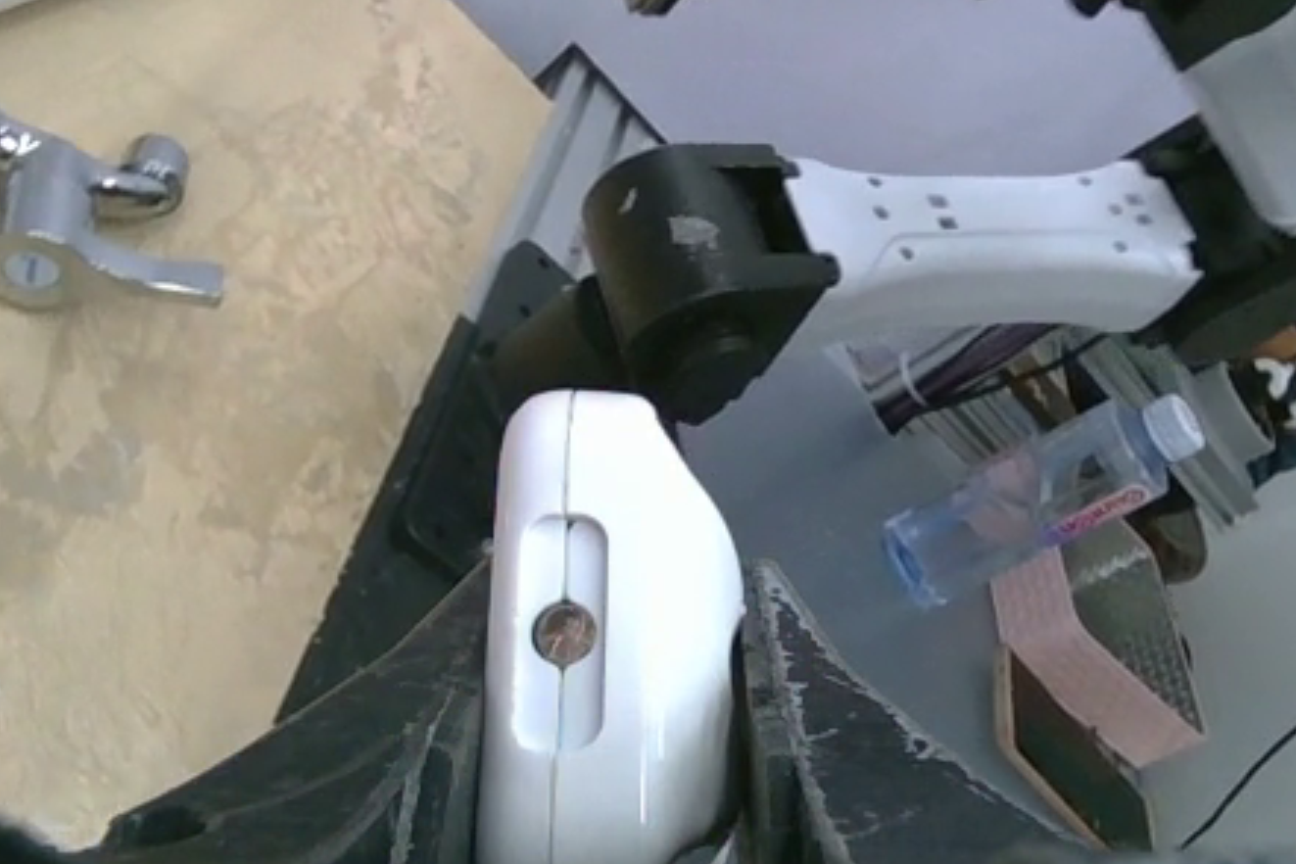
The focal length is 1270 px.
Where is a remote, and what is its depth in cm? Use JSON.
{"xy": [609, 674], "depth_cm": 9.8}
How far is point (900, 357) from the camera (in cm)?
83.3
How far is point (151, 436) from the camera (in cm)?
38.2
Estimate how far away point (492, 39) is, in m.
0.682
